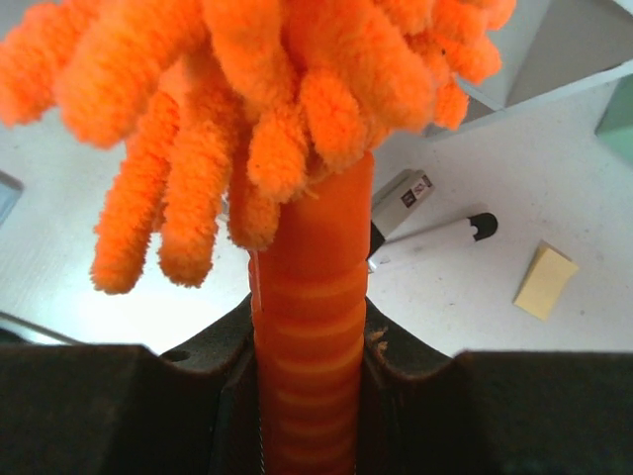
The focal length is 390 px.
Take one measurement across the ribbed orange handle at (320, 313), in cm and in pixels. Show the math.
Actual span ~ 2.4 cm
Edge pixels: (253, 310), (364, 316)
Span in the image = sqrt((364 - 253)**2 + (316 - 310)**2) = 111 px
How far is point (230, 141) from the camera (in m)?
0.061
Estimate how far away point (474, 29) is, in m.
0.066
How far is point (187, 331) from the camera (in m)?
0.376
